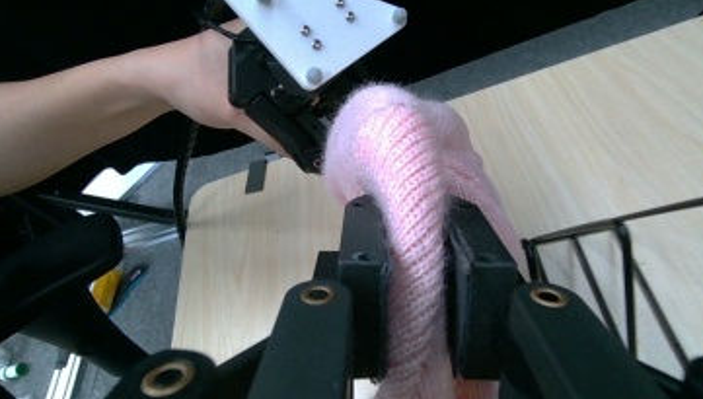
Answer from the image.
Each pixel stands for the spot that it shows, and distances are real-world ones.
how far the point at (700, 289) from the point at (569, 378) 31.6 centimeters.
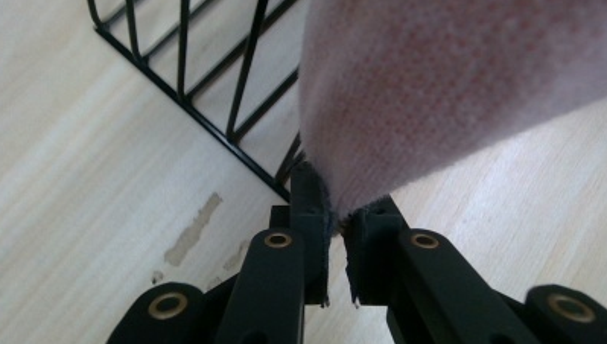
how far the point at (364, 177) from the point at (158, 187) 12.0 centimeters.
